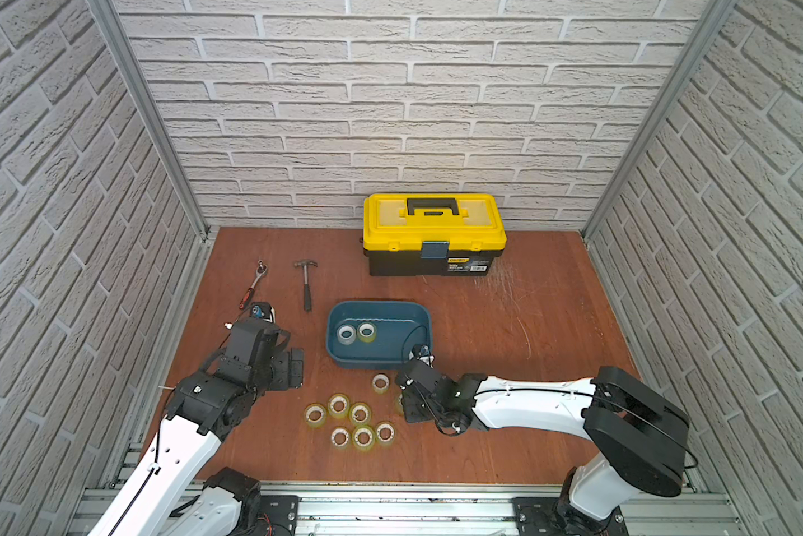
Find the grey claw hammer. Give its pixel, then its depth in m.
(306, 264), 1.140 m
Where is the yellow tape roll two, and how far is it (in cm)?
(314, 415), 87.4 cm
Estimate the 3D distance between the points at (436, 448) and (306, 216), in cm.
73.9
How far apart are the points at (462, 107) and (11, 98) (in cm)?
84.4
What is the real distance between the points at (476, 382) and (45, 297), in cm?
71.8
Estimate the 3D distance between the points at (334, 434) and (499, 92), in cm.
84.8
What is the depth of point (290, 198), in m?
1.18
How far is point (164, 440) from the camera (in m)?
0.47
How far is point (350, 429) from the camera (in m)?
0.85
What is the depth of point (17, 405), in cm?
62.5
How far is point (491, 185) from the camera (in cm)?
115.1
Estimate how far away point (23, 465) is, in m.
0.64
